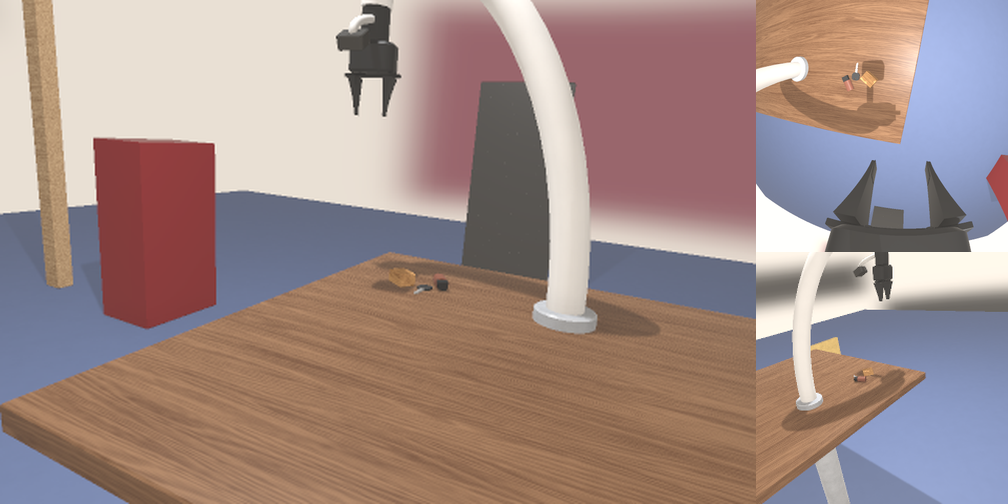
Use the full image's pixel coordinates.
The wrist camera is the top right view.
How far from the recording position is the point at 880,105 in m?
0.40

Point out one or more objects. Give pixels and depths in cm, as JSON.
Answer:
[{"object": "plug", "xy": [847, 83], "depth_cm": 36.7}, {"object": "key", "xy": [856, 74], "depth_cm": 36.8}, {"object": "block", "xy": [869, 79], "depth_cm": 35.0}]

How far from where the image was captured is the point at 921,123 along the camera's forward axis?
3.502 feet

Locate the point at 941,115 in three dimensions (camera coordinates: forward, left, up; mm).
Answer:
(1008, -487, 86)

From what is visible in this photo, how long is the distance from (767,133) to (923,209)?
265.3cm

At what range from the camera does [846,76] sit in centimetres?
36.1

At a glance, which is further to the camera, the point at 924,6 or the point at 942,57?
the point at 942,57

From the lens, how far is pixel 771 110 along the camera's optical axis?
493mm

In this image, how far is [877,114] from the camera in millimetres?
416

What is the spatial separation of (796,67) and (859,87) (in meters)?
0.23

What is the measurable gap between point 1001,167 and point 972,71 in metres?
1.16

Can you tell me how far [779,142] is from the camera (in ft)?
4.97

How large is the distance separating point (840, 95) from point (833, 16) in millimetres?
272

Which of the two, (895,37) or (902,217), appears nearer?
(895,37)

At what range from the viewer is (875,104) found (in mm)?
404

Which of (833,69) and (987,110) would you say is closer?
(833,69)

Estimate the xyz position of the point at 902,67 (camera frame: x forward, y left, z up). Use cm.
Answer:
(34.3, -5.4, 16.4)

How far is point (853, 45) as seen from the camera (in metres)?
0.33
